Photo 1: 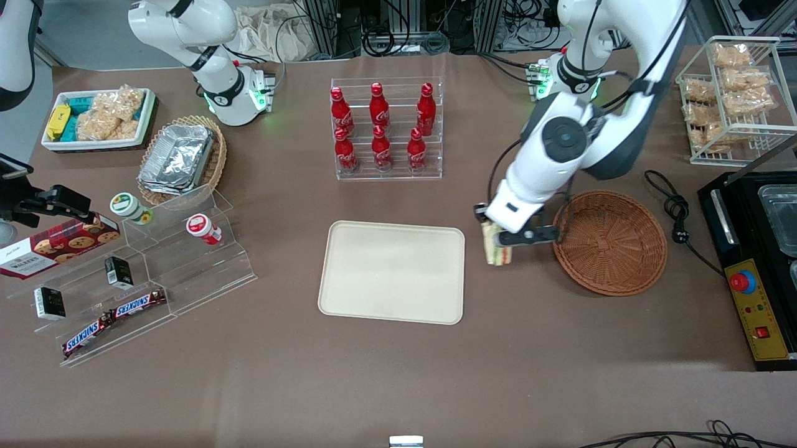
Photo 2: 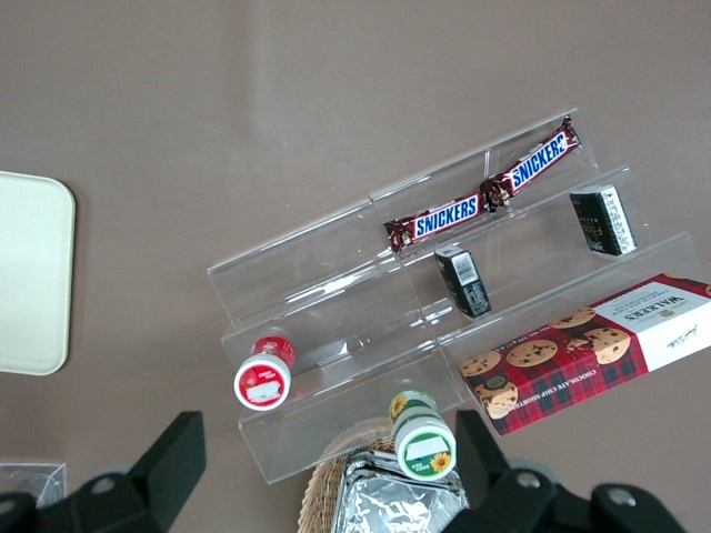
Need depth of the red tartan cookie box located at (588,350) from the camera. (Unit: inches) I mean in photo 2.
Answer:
14.8 inches.
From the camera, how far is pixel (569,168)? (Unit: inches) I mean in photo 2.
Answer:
22.7 inches.
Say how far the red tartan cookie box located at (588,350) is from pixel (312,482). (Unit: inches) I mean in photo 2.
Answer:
14.2 inches.
